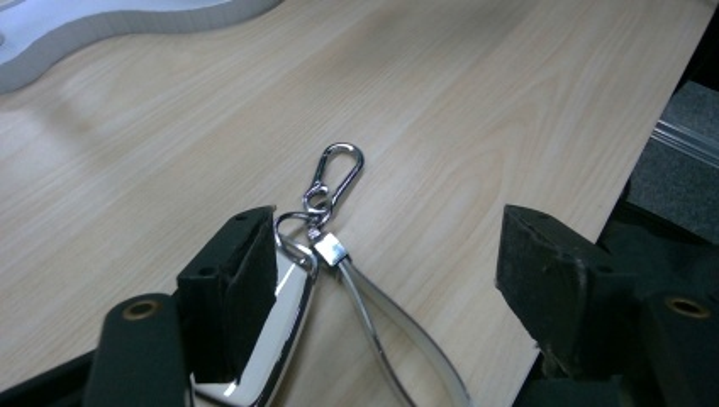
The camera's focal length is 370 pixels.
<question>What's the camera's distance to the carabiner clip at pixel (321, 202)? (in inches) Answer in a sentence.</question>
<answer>In this image, the depth of the carabiner clip at pixel (321, 202) is roughly 7 in.</answer>
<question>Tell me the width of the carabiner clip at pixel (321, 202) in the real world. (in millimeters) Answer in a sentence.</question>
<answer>Edge to edge, the carabiner clip at pixel (321, 202) spans 17 mm.</answer>
